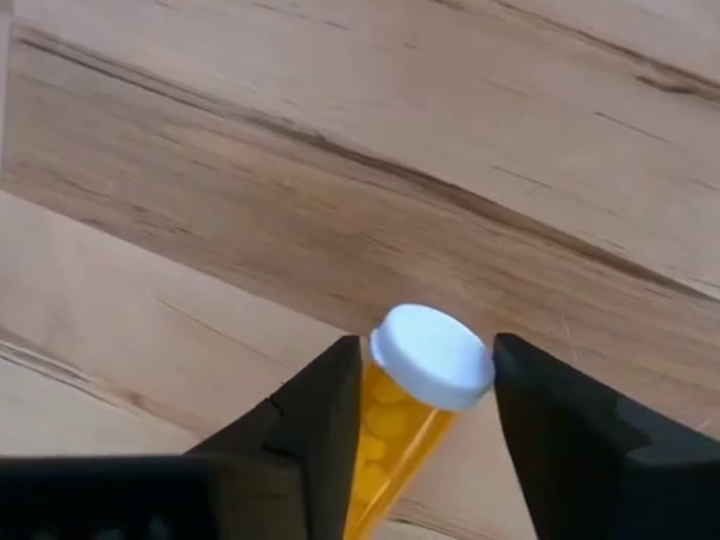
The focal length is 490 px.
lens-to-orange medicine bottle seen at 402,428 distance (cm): 10.6
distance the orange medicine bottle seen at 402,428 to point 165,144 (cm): 8.2
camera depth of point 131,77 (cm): 10.6
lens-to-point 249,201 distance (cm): 11.3
